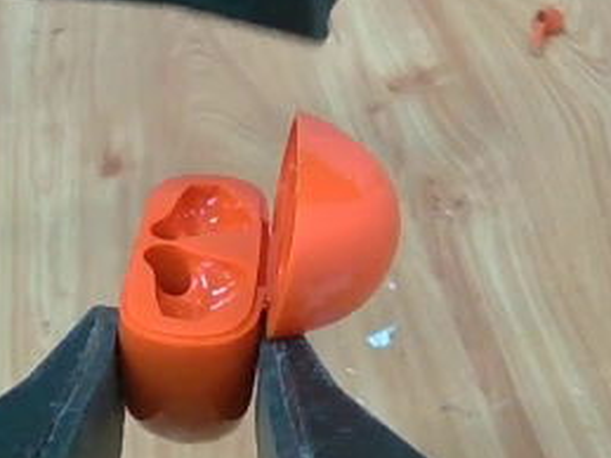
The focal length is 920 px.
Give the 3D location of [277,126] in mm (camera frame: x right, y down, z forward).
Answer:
(-16, -54, 485)

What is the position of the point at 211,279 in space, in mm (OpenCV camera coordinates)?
(-14, 7, 132)

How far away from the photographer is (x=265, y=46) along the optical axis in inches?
20.93

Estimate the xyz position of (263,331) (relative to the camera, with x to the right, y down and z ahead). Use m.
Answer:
(-0.006, 0.014, 0.130)

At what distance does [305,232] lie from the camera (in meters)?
0.12

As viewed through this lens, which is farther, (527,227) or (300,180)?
(527,227)

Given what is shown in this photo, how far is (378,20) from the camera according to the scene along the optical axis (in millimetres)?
540

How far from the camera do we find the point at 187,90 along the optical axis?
0.51m

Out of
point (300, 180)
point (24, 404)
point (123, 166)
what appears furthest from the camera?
point (123, 166)

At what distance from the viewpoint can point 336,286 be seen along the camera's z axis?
0.410 feet

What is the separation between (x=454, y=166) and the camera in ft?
1.51

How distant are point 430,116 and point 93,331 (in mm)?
372

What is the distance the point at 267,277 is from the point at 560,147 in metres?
0.36

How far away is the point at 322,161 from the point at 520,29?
0.43 m

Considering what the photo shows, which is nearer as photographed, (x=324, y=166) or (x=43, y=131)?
(x=324, y=166)

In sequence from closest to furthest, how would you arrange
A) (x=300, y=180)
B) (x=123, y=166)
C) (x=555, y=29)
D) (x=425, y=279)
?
1. (x=300, y=180)
2. (x=425, y=279)
3. (x=123, y=166)
4. (x=555, y=29)

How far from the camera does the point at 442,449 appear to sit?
0.36m

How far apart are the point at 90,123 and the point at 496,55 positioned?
0.23 metres

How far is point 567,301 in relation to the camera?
0.40 meters

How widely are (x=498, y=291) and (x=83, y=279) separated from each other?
189mm

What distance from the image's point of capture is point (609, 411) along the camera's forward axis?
0.37m

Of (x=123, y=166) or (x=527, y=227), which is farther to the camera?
(x=123, y=166)
